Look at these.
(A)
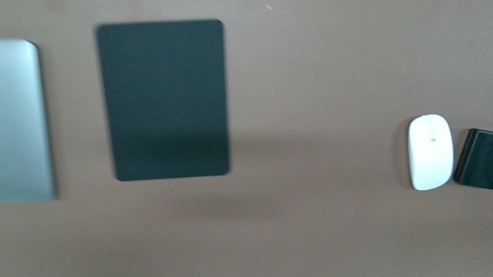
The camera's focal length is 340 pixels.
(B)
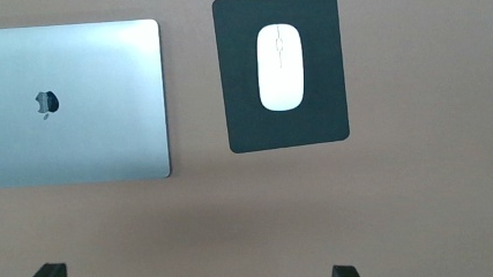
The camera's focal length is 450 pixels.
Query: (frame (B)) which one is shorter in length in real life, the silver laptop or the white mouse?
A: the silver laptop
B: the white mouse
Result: B: the white mouse
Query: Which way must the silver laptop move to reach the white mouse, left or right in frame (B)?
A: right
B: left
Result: A: right
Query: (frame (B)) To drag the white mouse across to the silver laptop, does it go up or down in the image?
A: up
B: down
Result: B: down
